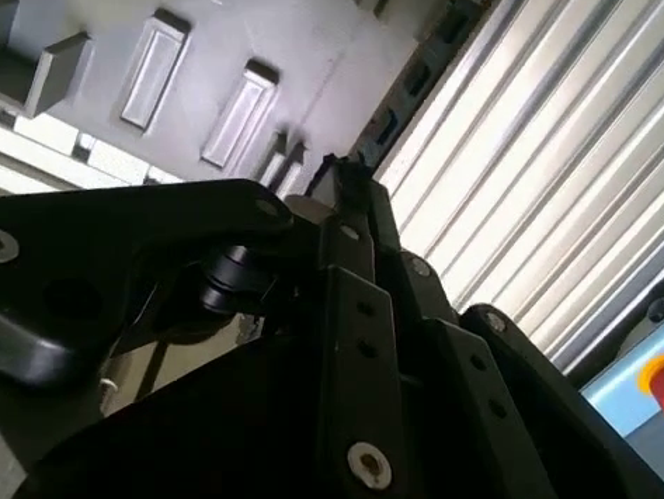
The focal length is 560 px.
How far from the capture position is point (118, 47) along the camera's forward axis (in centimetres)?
25.8

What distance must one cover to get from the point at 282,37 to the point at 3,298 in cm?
22.1

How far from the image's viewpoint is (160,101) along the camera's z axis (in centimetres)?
27.1

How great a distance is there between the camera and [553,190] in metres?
0.31

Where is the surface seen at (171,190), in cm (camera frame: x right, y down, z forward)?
(-2.9, -1.1, 9.9)

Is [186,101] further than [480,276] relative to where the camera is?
No

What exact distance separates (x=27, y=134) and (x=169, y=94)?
0.274 feet

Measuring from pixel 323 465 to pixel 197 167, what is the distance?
0.25 meters

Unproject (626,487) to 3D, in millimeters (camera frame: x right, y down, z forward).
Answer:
(43, 35, 83)

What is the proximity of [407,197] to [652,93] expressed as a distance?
0.14m

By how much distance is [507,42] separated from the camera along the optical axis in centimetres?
26.9

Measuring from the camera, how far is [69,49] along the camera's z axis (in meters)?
0.24

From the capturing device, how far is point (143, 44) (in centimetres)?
25.1

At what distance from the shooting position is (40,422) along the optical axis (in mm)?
65

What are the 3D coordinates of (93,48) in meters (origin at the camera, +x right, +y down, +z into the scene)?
(-0.114, -0.096, 0.259)

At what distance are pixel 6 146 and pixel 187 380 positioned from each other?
0.908 feet

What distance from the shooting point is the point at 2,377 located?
0.218 feet

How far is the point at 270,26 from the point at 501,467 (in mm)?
233

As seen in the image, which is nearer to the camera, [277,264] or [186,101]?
[277,264]

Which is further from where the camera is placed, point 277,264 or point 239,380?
point 277,264

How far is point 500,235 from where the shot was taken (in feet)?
1.08

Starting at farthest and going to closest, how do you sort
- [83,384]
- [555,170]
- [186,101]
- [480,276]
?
[480,276]
[555,170]
[186,101]
[83,384]

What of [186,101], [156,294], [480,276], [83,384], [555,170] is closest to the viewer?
[83,384]
